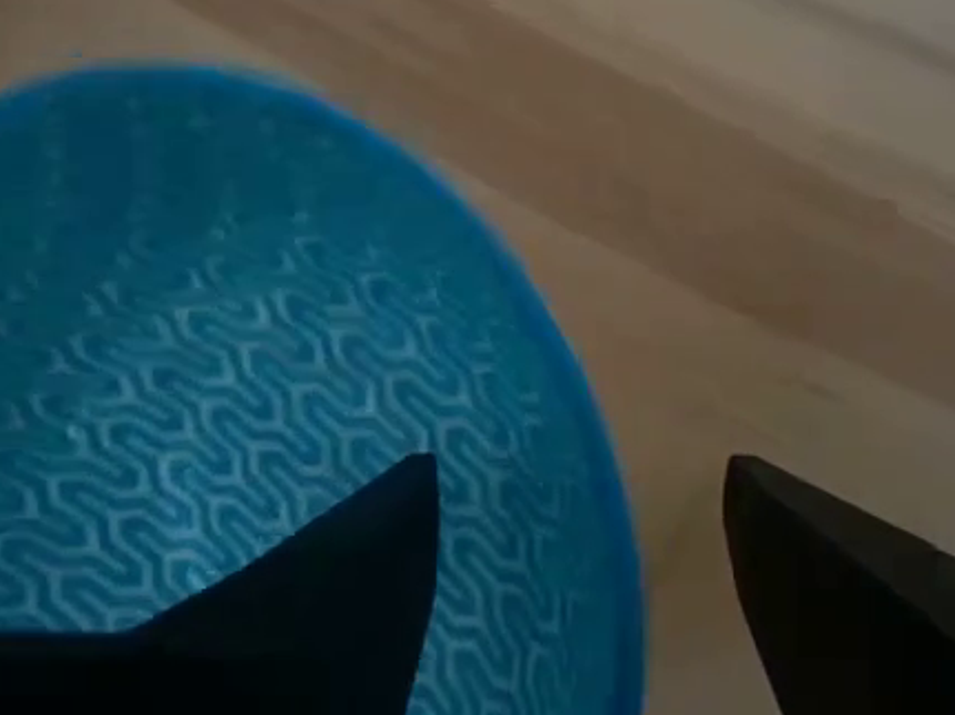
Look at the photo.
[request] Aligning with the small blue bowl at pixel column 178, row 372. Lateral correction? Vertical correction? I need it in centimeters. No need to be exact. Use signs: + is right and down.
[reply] -6, -1
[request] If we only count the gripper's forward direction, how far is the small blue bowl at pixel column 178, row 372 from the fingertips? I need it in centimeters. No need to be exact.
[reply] 1
